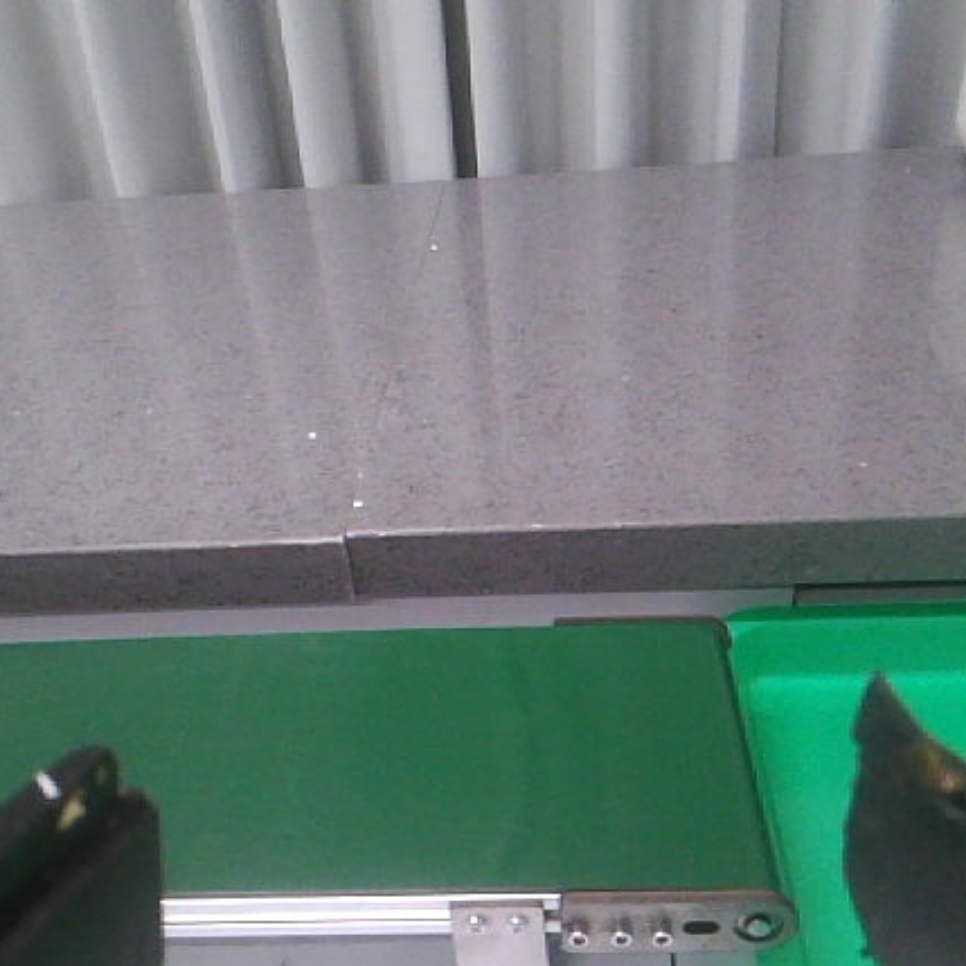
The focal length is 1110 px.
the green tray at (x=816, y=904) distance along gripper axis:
0.281 metres.
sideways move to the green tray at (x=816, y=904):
Right by 0.139 metres.
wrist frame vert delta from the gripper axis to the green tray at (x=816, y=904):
Down by 0.244 metres.
